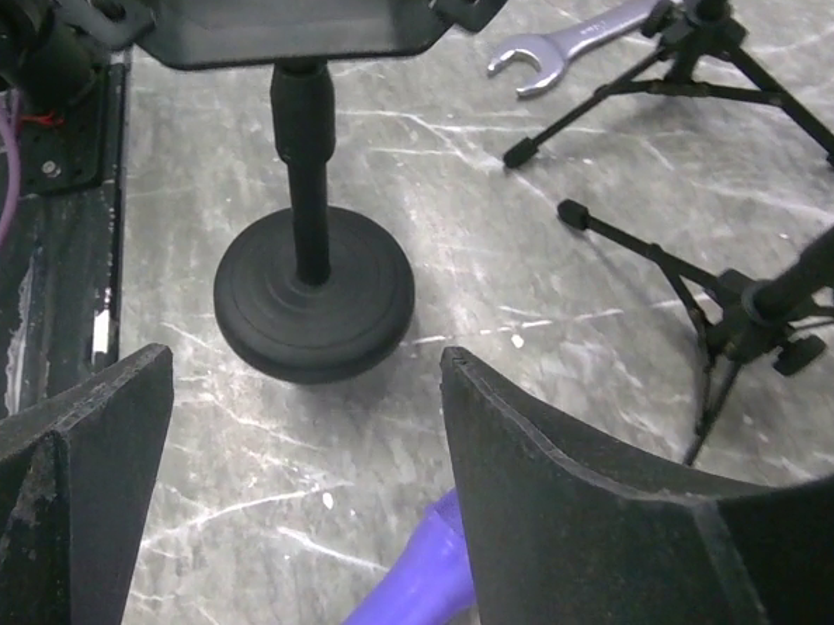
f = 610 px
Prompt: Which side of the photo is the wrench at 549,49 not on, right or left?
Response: left

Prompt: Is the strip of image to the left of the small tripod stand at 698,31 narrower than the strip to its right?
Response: no

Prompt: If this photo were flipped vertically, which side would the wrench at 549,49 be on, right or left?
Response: right

